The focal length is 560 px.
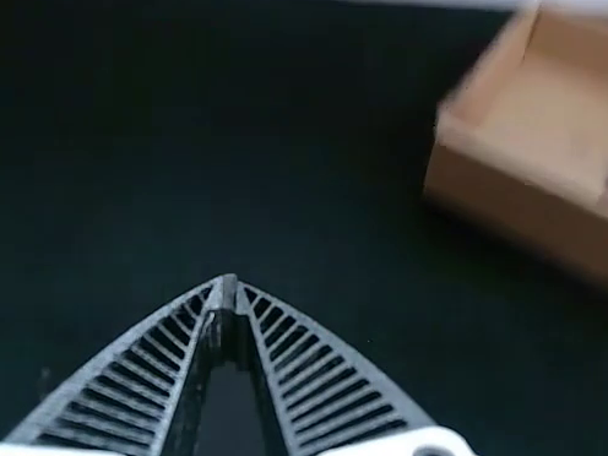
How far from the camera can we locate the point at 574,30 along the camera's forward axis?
1.346 ft

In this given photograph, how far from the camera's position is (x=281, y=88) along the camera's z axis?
42.6 cm

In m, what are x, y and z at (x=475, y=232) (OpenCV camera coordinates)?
(0.106, 0.002, 0.353)

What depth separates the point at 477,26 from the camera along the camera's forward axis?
1.627ft

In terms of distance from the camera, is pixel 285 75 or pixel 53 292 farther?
pixel 285 75

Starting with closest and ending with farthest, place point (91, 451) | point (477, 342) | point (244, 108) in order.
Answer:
point (91, 451), point (477, 342), point (244, 108)

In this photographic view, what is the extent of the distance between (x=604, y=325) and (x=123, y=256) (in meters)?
0.275

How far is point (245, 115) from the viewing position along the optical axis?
0.405 m

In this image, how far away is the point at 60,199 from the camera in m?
0.348

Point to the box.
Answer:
(535, 145)

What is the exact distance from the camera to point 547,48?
428mm

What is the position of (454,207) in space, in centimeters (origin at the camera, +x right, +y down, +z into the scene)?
(9.5, -1.3, 35.7)

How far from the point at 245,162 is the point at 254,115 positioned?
4.7 cm

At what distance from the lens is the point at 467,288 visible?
32.8cm

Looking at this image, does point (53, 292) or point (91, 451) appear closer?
point (91, 451)

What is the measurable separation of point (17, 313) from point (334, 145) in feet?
0.740

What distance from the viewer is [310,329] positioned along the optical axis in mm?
108

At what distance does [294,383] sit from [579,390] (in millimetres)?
252
